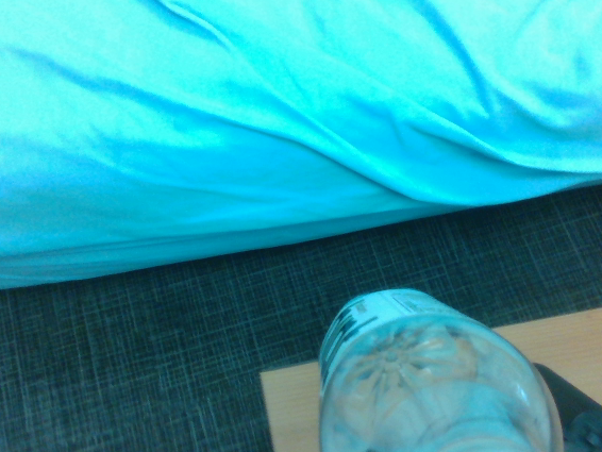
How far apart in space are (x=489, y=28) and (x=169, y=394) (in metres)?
0.68

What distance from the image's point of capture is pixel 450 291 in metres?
1.02

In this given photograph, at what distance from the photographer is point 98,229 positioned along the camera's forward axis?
2.240 feet

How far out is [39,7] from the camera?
0.59 m

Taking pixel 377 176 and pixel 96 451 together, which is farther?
pixel 96 451

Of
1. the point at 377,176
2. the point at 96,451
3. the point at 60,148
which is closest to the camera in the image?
the point at 60,148

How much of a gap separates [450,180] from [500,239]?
0.39 metres

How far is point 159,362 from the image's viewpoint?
3.219ft

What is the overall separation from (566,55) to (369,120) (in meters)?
0.20

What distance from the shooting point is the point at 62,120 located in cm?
57.3

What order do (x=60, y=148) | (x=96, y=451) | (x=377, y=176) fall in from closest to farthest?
(x=60, y=148) → (x=377, y=176) → (x=96, y=451)

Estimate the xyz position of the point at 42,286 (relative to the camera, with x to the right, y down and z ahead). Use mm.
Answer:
(-404, 95, 1015)

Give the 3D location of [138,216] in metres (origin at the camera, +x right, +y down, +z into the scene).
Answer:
(-0.169, -0.010, 0.674)

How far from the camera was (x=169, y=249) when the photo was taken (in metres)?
0.79

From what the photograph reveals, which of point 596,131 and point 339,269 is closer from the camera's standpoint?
point 596,131

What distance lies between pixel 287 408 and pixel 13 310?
682 mm

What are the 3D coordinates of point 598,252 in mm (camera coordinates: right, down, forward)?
(480, 43, 1052)

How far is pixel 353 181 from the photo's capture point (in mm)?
684

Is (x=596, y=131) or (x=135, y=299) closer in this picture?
(x=596, y=131)

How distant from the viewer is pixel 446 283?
1026mm

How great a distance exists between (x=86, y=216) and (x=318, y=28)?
296 millimetres

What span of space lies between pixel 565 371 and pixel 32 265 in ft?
1.89

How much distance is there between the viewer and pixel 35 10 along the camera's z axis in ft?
1.93
